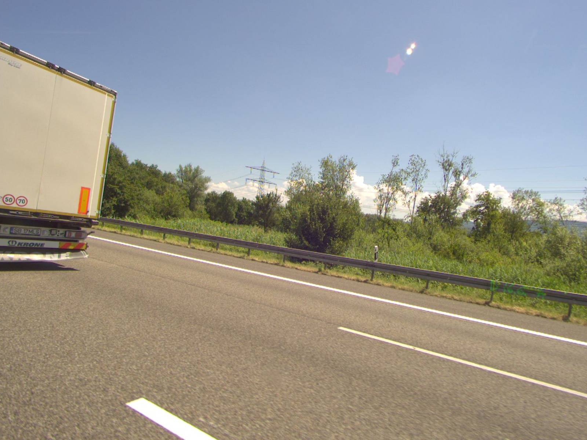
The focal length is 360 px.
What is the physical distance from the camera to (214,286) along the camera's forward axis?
8.32 m

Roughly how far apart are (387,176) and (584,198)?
21.0 metres

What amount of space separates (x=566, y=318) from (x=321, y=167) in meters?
37.5

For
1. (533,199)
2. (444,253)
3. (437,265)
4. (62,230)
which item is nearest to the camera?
(62,230)

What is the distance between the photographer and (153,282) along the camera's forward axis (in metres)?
8.13

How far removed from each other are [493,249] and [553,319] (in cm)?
2646

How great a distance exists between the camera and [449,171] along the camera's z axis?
3468 centimetres

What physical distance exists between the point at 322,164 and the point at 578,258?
29264mm

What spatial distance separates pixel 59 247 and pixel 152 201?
6035 centimetres

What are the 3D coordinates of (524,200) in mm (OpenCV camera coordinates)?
(26336, -2164, 40681)

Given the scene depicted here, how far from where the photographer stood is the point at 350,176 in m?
47.5

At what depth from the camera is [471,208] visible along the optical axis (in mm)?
51522

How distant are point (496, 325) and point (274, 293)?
5050 millimetres

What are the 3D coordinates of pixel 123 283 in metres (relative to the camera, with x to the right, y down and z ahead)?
(-3.49, 1.25, 7.50)

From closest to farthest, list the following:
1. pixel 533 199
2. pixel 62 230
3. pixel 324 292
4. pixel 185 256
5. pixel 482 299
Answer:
pixel 62 230
pixel 324 292
pixel 482 299
pixel 185 256
pixel 533 199

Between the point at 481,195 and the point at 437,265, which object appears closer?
the point at 437,265

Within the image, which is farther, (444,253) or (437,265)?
(444,253)

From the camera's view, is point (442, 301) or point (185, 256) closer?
point (442, 301)

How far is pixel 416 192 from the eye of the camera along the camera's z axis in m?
40.5

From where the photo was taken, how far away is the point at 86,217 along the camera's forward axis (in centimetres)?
708

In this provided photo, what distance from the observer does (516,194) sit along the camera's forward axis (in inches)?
1644

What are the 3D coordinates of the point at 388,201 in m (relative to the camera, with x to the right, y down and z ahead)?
(11.86, -2.21, 45.02)

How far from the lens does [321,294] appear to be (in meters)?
9.19
